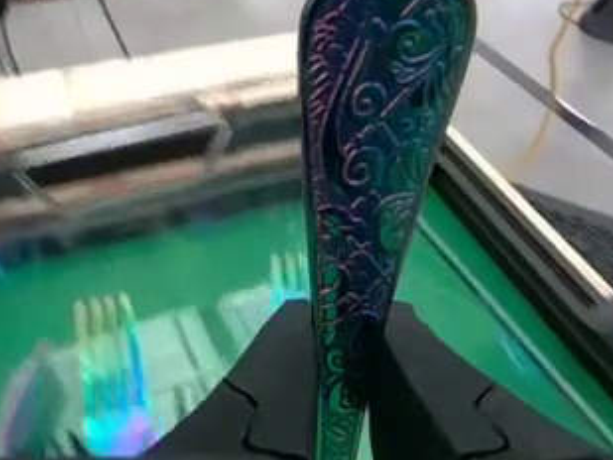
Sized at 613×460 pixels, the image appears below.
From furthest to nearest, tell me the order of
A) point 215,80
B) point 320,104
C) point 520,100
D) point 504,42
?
point 504,42 > point 520,100 > point 215,80 > point 320,104

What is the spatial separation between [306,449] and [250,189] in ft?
0.94

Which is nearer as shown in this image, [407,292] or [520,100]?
[407,292]

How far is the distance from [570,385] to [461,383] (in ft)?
0.73

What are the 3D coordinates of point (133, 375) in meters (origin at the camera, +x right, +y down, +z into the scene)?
(-0.070, 0.059, 0.258)

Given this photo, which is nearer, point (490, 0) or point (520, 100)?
point (520, 100)

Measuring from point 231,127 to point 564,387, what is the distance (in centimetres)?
22.0

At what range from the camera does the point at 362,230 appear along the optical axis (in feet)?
0.27

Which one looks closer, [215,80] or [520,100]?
[215,80]

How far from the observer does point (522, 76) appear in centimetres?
216.8

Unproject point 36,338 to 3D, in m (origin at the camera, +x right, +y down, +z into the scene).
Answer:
(-0.116, 0.046, 0.272)

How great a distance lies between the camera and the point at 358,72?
0.252ft

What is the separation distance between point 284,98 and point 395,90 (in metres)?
0.33

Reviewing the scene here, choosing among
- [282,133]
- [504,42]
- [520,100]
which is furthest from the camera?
[504,42]

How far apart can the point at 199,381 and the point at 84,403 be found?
0.04m

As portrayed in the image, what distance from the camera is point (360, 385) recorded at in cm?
9.3

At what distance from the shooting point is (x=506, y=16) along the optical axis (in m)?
2.46

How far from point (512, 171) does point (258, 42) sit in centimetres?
145.2

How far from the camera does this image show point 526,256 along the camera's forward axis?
1.019 feet

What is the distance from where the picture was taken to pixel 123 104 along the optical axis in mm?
387

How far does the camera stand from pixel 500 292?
0.31 meters

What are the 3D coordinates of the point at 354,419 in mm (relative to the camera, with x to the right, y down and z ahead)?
(7, 28, 95)

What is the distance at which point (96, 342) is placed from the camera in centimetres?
27.0
